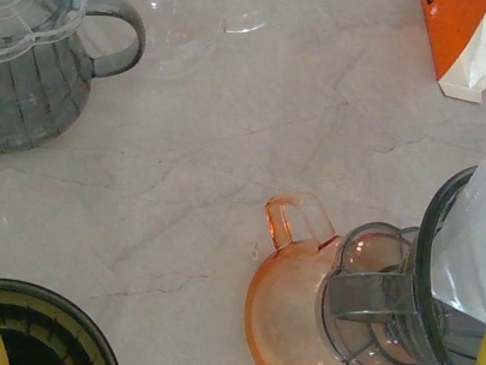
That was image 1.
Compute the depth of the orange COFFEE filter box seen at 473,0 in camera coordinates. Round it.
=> 0.41 metres
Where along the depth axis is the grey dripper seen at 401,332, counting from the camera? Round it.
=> 0.18 metres
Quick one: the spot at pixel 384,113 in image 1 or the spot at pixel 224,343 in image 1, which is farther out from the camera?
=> the spot at pixel 384,113 in image 1
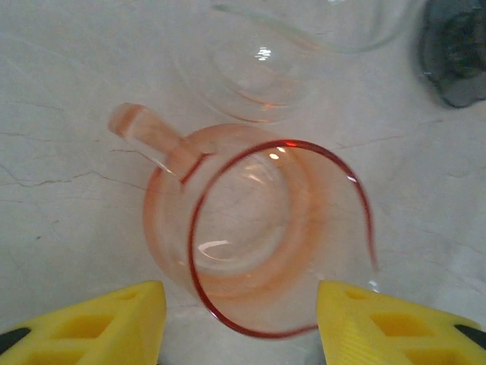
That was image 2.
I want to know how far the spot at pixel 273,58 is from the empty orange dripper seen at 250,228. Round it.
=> 0.11 metres
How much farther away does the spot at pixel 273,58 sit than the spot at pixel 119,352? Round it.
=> 0.14 metres
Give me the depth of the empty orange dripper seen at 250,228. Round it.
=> 0.20 metres
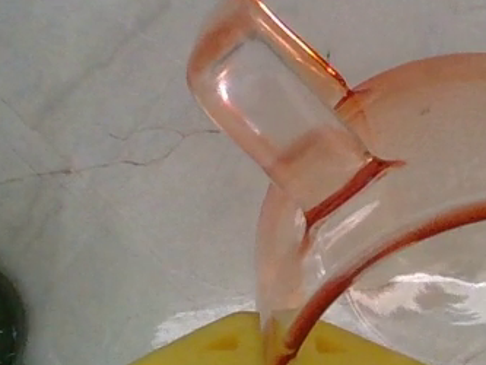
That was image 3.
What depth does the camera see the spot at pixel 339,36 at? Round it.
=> 0.17 metres
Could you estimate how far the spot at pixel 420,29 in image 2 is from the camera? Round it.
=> 0.23 metres
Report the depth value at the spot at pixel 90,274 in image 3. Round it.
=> 0.20 metres
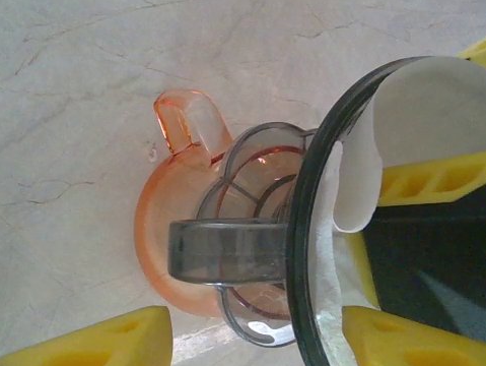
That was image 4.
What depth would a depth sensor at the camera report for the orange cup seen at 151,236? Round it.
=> 0.23 metres
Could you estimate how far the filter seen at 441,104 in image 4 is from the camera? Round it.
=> 0.11 metres
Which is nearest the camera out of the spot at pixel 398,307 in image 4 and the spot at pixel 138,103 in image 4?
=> the spot at pixel 398,307 in image 4
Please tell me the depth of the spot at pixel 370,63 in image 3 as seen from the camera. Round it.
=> 0.17 metres
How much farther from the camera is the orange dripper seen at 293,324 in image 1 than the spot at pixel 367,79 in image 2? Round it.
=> 0.09 metres
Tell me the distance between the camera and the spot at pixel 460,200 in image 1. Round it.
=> 0.17 metres
